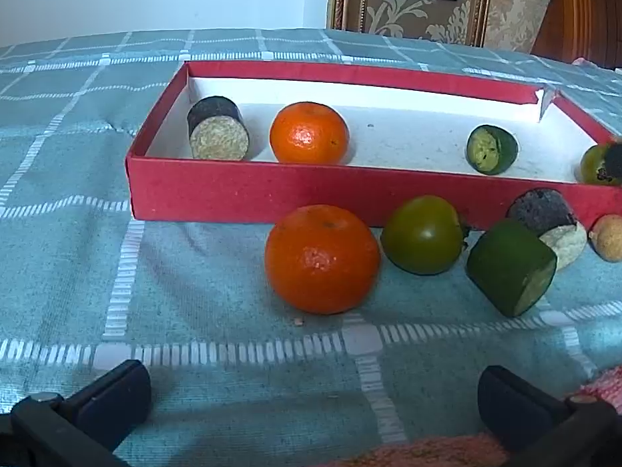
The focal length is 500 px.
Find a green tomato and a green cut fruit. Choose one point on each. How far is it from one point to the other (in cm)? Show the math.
Green tomato: pixel (422, 236), depth ≈ 20.1 cm
Green cut fruit: pixel (512, 266), depth ≈ 18.6 cm
Difference in the image plane ≈ 3.6 cm
Depth difference = 20.1 − 18.6 = 1.5 cm
Total distance = √(difference in the image plane² + depth difference²) = √(3.6² + 1.5²) = 3.9 cm
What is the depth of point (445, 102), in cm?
38.9
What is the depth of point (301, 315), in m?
0.186
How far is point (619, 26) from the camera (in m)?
1.114
